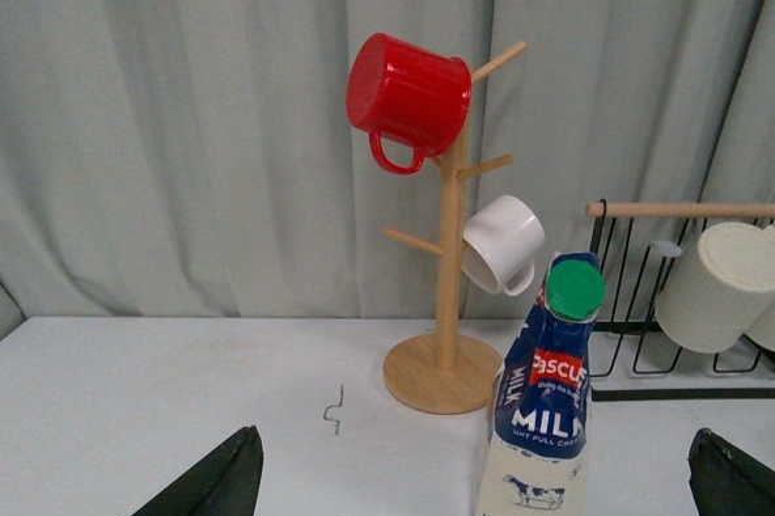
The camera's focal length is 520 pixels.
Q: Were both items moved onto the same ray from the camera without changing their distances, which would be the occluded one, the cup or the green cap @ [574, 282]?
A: The cup
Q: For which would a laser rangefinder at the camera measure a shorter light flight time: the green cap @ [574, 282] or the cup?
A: The green cap
